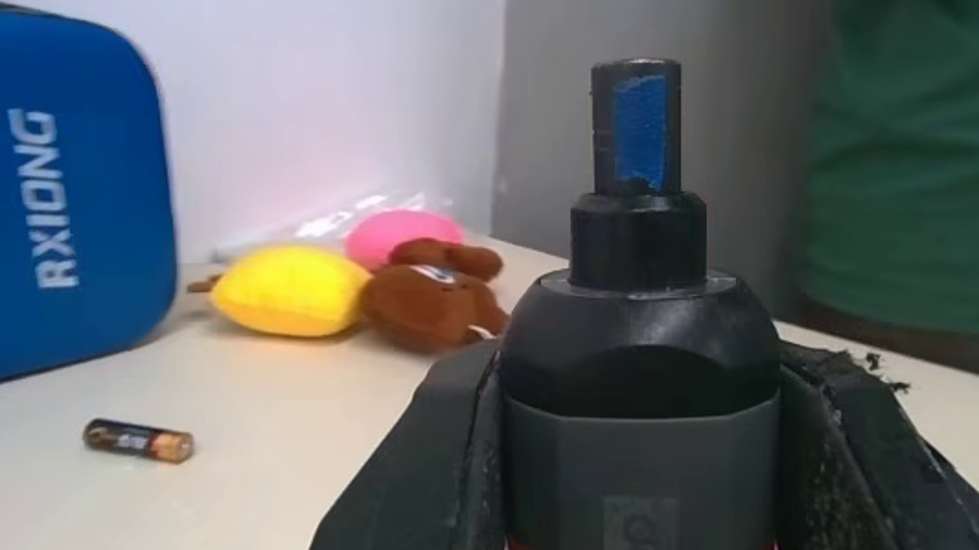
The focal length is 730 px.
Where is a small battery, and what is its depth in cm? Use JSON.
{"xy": [138, 440], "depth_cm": 34.3}
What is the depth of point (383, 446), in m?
0.07
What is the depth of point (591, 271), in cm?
8.2
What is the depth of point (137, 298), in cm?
45.0
